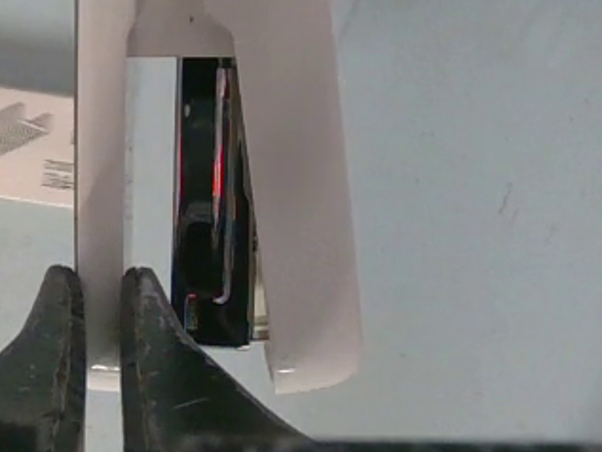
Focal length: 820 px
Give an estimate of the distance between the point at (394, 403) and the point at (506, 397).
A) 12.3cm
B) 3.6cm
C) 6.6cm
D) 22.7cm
B
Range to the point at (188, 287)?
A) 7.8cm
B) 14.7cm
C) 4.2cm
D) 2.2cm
B
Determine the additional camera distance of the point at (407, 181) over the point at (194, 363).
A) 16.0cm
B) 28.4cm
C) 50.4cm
A
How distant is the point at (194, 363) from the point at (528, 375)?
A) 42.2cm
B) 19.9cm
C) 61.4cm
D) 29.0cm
B
